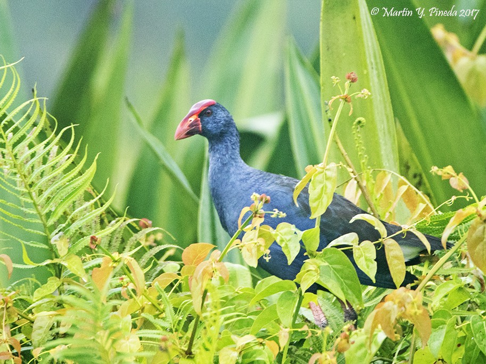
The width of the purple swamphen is 121mm.
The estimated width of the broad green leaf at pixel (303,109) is 52mm.
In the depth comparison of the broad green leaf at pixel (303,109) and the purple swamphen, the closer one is the purple swamphen.
